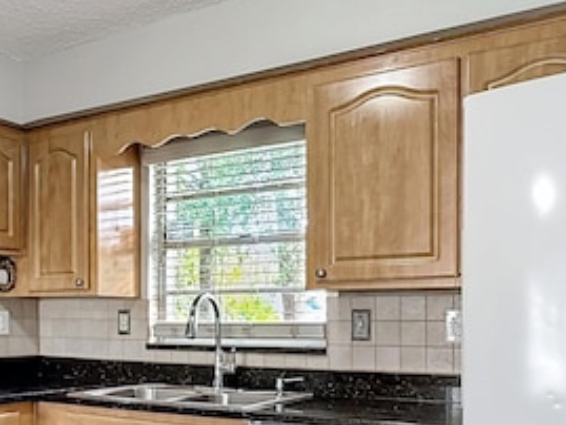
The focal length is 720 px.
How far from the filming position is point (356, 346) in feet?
8.98

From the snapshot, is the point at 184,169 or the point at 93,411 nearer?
the point at 93,411

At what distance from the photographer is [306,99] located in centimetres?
268

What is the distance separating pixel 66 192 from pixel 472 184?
1969mm

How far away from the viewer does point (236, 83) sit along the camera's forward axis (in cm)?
282

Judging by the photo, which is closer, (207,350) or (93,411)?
(93,411)

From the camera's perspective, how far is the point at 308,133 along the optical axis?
8.64ft

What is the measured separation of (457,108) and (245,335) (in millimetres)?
1267

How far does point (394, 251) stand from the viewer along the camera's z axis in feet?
7.92

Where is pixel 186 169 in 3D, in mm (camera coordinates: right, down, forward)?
(-450, -187, 3296)

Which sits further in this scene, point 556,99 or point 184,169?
point 184,169

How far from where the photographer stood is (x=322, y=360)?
2.79m

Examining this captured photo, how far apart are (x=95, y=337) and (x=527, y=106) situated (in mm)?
2327

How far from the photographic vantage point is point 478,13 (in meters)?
2.36

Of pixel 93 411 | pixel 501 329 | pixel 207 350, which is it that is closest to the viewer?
pixel 501 329

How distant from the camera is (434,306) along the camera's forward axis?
2620 mm

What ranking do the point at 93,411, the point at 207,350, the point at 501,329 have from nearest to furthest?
the point at 501,329, the point at 93,411, the point at 207,350

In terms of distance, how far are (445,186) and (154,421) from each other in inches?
50.0

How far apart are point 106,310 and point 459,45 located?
6.39 feet

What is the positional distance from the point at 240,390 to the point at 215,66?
4.19ft

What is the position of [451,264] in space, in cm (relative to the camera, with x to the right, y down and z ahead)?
(52, 17, 232)

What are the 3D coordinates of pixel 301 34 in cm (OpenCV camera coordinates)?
(5, -61, 265)

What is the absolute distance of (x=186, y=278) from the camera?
3229 millimetres
